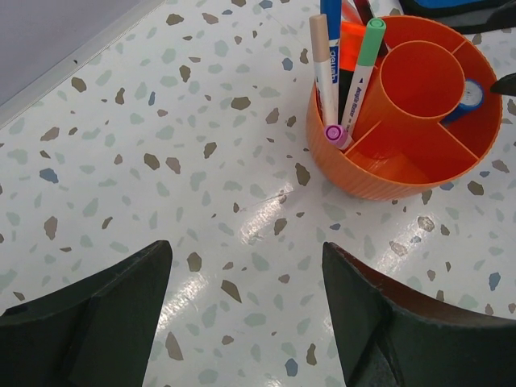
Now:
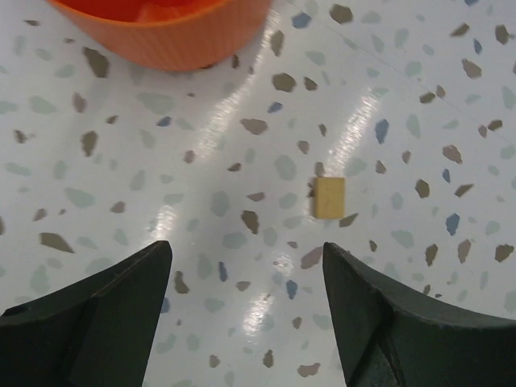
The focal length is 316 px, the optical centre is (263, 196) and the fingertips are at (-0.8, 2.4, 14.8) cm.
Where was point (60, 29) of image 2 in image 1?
[286, 148]
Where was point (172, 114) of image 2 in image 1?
[342, 223]
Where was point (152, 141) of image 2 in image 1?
[323, 237]
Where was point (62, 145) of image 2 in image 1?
[261, 222]
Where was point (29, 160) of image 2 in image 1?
[236, 225]
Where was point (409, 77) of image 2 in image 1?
out of view
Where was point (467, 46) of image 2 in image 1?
out of view
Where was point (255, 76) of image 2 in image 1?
[407, 214]
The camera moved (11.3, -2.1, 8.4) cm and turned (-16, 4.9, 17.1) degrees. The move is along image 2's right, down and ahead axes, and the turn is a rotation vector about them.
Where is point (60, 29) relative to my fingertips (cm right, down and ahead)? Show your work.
Match in image 1: (286, 148)
Lens distortion: small
Corrected for the turn = (286, 148) rotated by (16, -4.9, -17.1) degrees = (230, 51)
Shift in x = 230 - 60 = 170 px
Pixels from centre = 230 - 263 = -33 px
Depth = (focal length * move right - pixels from centre * move ahead) / shift = (316 * 11.3 - (-33) * 8.4) / 170 = (3570.8 - (-277.2)) / 170 = 3848 / 170 = 22.6 cm
Right of the camera ≈ -14.8 cm
Down from the camera ≈ -12.1 cm
From the fingertips = (right, down, depth) - fingertips = (-14.8, -12.1, 22.6) - (-0.8, 2.4, 14.8) = (-14.0, -14.5, 7.8) cm
If I closed now, would that point be between the fingertips? no
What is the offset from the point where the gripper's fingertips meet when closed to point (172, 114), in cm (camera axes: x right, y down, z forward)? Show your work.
Match in image 1: (342, 223)
Lens distortion: small
Corrected for the turn = (342, 223) rotated by (16, -4.9, -17.1) degrees = (307, 115)
Shift in x = 307 - 172 = 135 px
Pixels from centre = 307 - 263 = 44 px
Depth = (focal length * move right - pixels from centre * move ahead) / shift = (316 * 11.3 - 44 * 8.4) / 135 = (3570.8 - 369.6) / 135 = 3201.2 / 135 = 23.7 cm
Right of the camera = (x - centre x) * depth / focal length = (172 - 263) * 23.7 / 316 = -6.8 cm
Down from the camera = (y - centre y) * depth / focal length = (114 - 196) * 23.7 / 316 = -6.1 cm
From the fingertips = (right, down, depth) - fingertips = (-6.8, -6.1, 23.7) - (-0.8, 2.4, 14.8) = (-6.0, -8.5, 8.9) cm
If I closed now, would that point be between the fingertips? no
